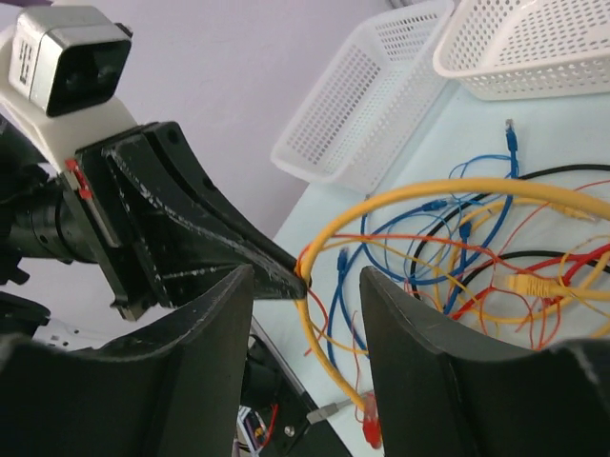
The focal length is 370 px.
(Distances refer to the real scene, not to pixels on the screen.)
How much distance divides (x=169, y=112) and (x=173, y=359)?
0.701 metres

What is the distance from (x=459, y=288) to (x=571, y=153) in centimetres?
19.7

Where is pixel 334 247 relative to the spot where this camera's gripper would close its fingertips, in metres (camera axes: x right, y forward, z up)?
(0.044, 0.489, -0.011)

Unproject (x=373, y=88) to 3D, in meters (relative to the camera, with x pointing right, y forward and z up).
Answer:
(0.135, 0.784, 0.302)

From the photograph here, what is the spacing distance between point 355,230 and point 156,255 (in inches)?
17.60

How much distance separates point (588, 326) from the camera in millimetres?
330

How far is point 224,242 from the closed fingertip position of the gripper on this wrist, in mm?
66

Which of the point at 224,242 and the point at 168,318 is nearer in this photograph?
the point at 168,318

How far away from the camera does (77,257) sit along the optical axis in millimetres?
226

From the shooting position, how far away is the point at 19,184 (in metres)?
0.213

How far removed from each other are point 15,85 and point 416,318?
0.202 metres

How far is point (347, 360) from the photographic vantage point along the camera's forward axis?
508mm

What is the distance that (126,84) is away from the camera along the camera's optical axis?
63.6cm

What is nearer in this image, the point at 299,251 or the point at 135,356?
the point at 135,356

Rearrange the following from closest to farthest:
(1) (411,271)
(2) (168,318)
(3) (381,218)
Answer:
(2) (168,318), (1) (411,271), (3) (381,218)

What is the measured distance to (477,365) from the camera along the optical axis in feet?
0.149

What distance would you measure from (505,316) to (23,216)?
0.424 m

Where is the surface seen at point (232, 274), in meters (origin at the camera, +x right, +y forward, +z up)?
(-0.027, 0.130, -0.015)

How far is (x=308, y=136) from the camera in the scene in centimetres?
76.7

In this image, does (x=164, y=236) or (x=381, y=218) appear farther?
(x=381, y=218)

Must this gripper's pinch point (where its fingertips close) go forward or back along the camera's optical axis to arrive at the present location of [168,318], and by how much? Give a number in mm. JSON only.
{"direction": "back", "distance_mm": 57}

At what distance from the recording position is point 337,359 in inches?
20.50

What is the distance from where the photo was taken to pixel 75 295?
0.703 meters

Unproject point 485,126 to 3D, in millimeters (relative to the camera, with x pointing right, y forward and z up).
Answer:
(251, 527, 149)

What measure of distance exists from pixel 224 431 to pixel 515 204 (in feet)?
1.424

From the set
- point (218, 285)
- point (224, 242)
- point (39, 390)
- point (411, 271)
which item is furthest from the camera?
point (411, 271)

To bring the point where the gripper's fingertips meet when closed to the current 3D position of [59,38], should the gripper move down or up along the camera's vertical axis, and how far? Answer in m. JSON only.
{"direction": "up", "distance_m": 0.097}
